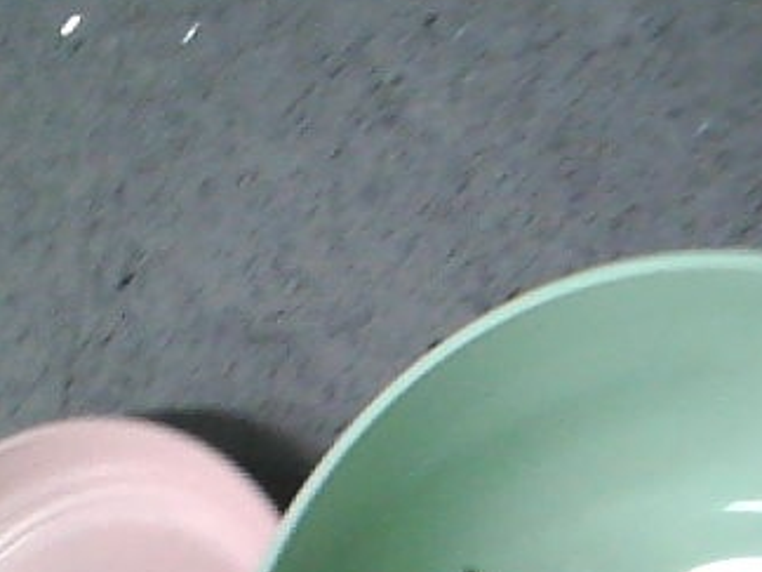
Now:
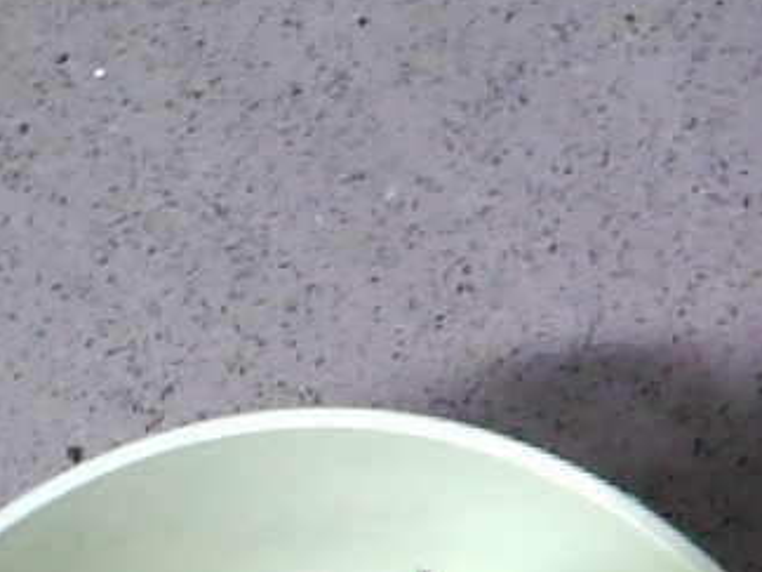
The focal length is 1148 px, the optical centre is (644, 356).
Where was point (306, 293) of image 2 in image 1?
[629, 211]
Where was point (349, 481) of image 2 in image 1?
[703, 326]
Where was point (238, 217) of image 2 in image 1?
[574, 149]
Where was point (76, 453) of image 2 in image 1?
[439, 343]
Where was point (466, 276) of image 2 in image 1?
out of view
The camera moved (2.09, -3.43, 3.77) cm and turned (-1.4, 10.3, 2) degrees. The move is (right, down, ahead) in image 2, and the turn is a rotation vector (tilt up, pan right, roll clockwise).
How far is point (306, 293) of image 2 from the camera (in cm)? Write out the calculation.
In image 1: (629, 211)
Lens distortion: small
Without the rotation = (629, 211) rotated by (1.4, -10.3, -2) degrees = (414, 184)
Disparity in y = 184 - 293 = -109 px
Pixels from centre = 184 - 356 = -172 px
Depth = (focal length · move down - pixels from centre · move ahead) / disparity = (1148 · (-3.43) - (-172) · 3.77) / (-109) = (-3937.64 - (-648.44)) / (-109) = -3289.2 / (-109) = 30.2 cm
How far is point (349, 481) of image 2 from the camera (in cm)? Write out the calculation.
In image 1: (703, 326)
Lens distortion: small
Without the rotation = (703, 326) rotated by (1.4, -10.3, -2) degrees = (494, 299)
Disparity in y = 299 - 481 = -182 px
Pixels from centre = 299 - 356 = -57 px
Depth = (focal length · move down - pixels from centre · move ahead) / disparity = (1148 · (-3.43) - (-57) · 3.77) / (-182) = (-3937.64 - (-214.89)) / (-182) = -3722.75 / (-182) = 20.5 cm
